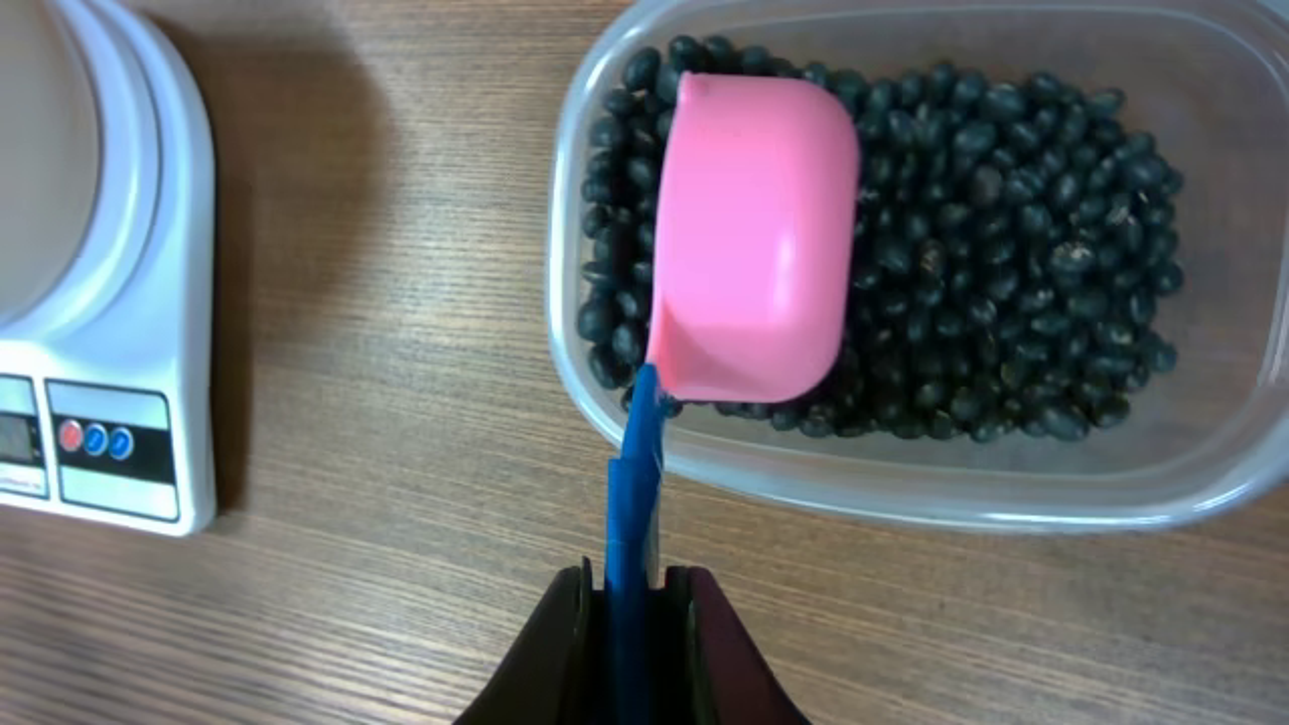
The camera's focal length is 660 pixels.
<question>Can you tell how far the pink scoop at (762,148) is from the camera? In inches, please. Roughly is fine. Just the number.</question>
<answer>5</answer>
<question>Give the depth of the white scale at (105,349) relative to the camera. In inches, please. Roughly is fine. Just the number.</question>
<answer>10</answer>
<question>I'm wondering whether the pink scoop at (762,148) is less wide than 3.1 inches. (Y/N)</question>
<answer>Y</answer>
